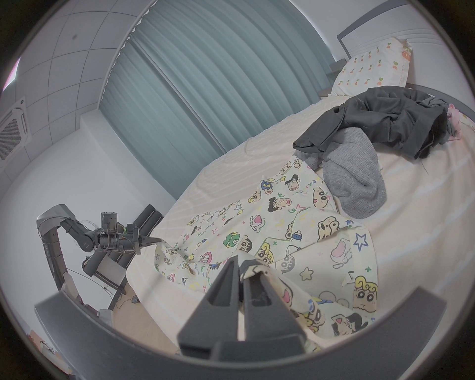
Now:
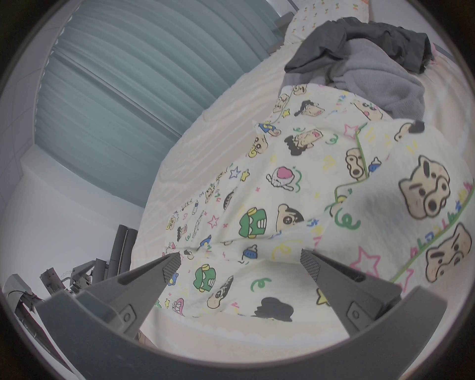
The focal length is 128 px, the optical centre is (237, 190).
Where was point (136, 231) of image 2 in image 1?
[161, 214]
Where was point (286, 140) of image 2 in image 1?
[270, 199]
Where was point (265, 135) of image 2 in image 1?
[261, 192]
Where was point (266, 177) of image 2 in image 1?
[250, 217]
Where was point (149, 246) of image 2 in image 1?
[170, 230]
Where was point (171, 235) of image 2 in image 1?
[188, 229]
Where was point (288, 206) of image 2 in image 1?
[248, 238]
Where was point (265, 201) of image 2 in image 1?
[242, 231]
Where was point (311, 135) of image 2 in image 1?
[285, 201]
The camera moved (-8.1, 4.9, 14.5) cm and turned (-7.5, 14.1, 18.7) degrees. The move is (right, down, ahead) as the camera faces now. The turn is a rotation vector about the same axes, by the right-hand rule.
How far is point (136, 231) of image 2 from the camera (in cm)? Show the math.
Same point in image 1: (161, 214)
Lens distortion: too large to triangulate
Depth by eye ≈ 175.6 cm
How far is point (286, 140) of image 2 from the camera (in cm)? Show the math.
Same point in image 1: (270, 199)
Lens distortion: small
Without the rotation = (270, 199) rotated by (7.5, -14.1, -18.7) degrees = (237, 177)
Parallax in x = 237 − 286 = -49 px
Pixels from centre = 237 − 237 = 0 px
Depth = (focal length × move right − pixels from centre × move ahead) / parallax = (128 × (-8.1) − 0 × 14.5) / (-49) = (-1036.8 − 0) / (-49) = -1036.8 / (-49) = 21.2 cm
